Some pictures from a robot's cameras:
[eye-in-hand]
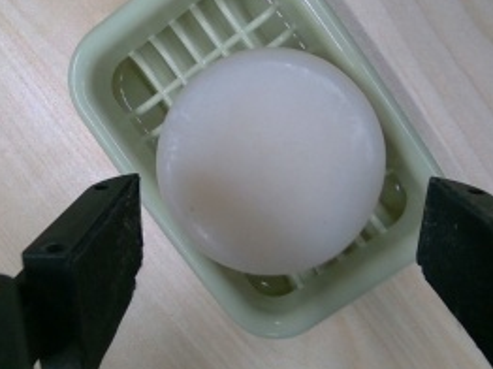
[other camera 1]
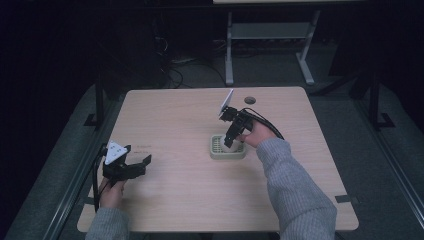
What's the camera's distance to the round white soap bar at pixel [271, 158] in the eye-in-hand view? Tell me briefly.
Depth: 11.2 cm.

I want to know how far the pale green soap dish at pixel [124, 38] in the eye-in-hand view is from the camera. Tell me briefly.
Around 13.3 cm.

